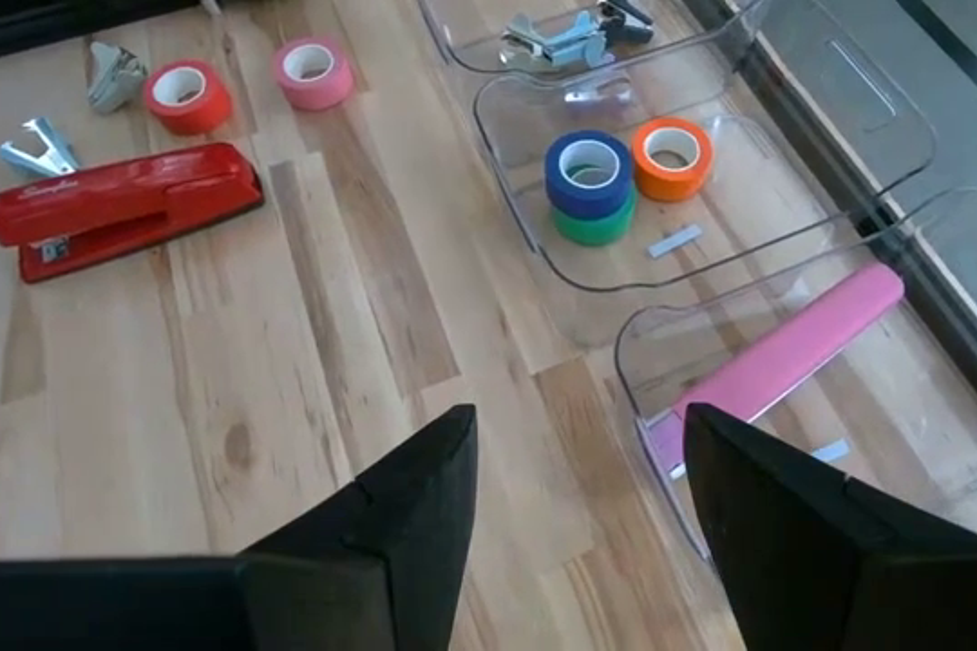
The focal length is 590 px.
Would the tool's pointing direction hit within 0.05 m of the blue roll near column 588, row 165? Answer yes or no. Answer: yes
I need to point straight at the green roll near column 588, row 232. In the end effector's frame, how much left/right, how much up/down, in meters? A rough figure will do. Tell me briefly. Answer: Move 0.03 m right and 0.03 m down.
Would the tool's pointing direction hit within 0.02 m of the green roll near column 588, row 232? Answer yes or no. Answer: no
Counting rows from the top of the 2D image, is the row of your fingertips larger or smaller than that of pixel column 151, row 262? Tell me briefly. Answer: The row number is larger for the fingertips.
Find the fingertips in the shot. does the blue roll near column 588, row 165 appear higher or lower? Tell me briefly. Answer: In the shot, the blue roll near column 588, row 165 appears higher than the fingertips.
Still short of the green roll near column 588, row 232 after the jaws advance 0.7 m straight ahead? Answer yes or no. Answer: no
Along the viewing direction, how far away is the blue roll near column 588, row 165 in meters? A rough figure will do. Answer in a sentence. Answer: The depth of the blue roll near column 588, row 165 is 0.42 m.
